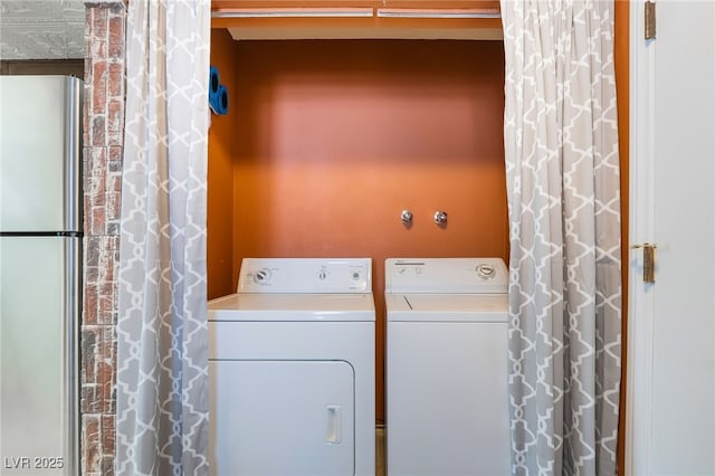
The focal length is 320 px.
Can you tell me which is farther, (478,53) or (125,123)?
(478,53)

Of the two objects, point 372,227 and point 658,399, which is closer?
point 658,399

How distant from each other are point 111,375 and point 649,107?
2.31 meters

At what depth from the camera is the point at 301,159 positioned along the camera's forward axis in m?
2.08

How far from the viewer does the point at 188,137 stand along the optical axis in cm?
127

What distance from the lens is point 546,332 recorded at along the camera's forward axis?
1.18 m

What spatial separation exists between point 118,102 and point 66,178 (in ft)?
1.31

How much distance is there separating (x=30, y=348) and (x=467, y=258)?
2.15 m

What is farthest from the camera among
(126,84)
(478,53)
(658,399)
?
(478,53)

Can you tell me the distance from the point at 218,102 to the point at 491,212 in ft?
5.68

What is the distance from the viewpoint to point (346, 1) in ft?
4.56

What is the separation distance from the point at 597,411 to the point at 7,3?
2.97m

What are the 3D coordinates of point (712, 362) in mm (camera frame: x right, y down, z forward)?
(1054, 370, 950)

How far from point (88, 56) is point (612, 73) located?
2087mm

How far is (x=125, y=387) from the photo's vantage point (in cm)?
122

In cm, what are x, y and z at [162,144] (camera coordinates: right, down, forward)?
(-78, -37, 127)

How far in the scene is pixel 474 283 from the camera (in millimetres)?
1840

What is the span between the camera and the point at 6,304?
1377mm

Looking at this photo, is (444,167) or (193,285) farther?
(444,167)

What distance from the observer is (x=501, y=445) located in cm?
128

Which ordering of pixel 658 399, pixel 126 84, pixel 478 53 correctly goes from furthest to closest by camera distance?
pixel 478 53 > pixel 126 84 > pixel 658 399

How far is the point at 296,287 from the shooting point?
73.0 inches

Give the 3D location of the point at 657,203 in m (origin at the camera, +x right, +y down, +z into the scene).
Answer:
(1.04, -0.12, 1.11)
